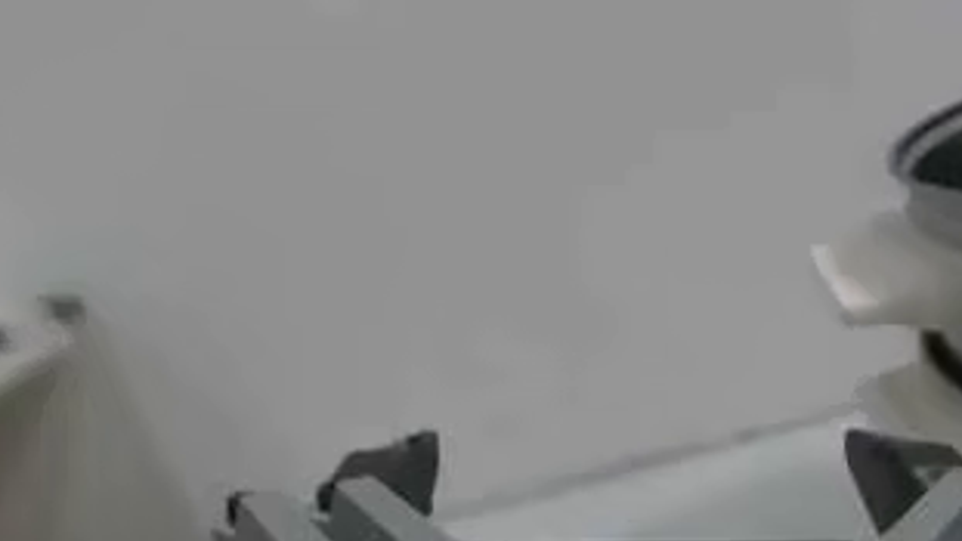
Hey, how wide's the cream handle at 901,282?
The cream handle at 901,282: about 4.2 centimetres.

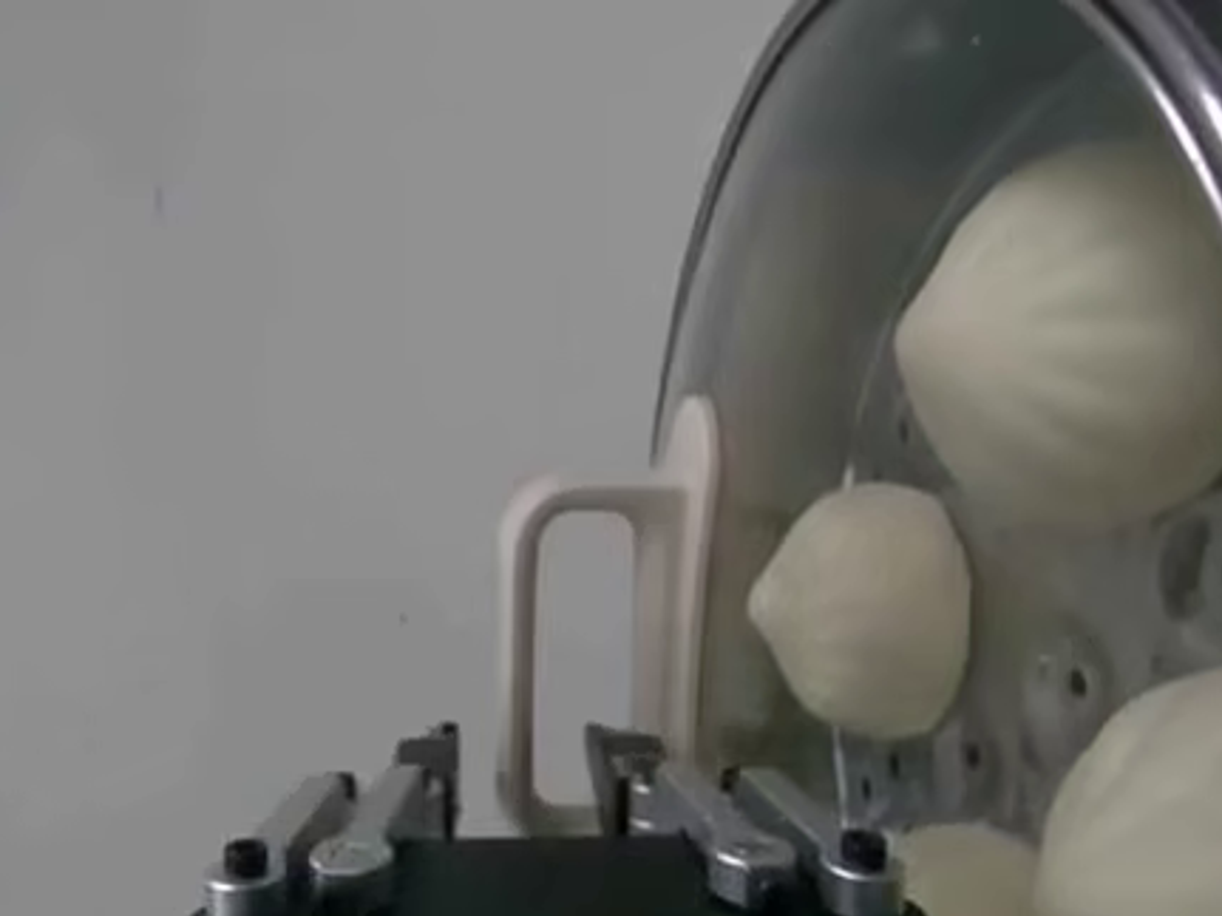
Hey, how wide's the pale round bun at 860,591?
The pale round bun at 860,591: about 5.9 centimetres.

